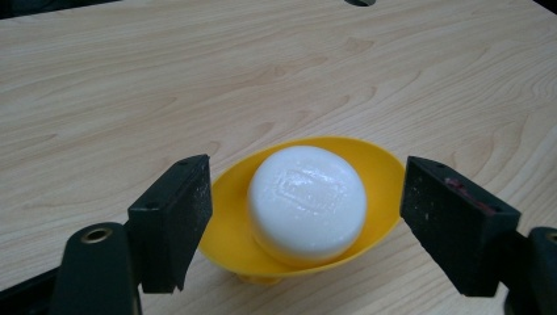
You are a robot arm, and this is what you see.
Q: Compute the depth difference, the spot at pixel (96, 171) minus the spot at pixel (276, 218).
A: Around 74 millimetres, I think.
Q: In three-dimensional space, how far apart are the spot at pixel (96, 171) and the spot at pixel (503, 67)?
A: It's about 428 millimetres.
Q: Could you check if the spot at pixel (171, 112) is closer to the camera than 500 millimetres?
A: Yes
